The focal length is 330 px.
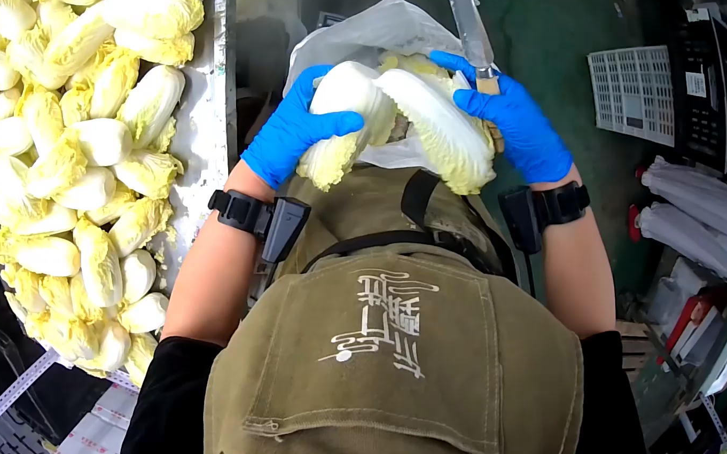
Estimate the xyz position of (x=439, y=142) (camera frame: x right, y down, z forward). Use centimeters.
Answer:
(7.1, -7.6, 28.6)

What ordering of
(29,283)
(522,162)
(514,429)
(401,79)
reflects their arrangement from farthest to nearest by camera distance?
(29,283)
(522,162)
(401,79)
(514,429)

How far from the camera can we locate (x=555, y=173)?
28.5 centimetres

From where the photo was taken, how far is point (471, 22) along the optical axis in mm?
253

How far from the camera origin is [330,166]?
0.34 m

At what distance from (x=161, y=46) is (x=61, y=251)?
1.331ft

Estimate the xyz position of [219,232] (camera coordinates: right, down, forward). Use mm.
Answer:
(-144, 6, 307)

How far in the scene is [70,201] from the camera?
15.28 inches

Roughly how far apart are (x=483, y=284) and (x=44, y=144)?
63.0cm

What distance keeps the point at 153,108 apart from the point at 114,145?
8.3 cm

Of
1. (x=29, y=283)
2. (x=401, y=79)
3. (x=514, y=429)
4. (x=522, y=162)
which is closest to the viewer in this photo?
(x=514, y=429)

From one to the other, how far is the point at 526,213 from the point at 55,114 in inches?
26.97

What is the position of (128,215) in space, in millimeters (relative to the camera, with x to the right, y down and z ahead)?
(-389, -21, 446)

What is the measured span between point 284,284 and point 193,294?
12.7 centimetres

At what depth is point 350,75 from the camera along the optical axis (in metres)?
0.29

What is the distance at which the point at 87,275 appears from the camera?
41.8 centimetres

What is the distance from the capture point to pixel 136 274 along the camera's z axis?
500 millimetres

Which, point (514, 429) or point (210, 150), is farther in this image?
point (210, 150)

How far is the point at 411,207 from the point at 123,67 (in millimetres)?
470

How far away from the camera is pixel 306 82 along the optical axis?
0.32 meters

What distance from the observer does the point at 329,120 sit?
0.946ft
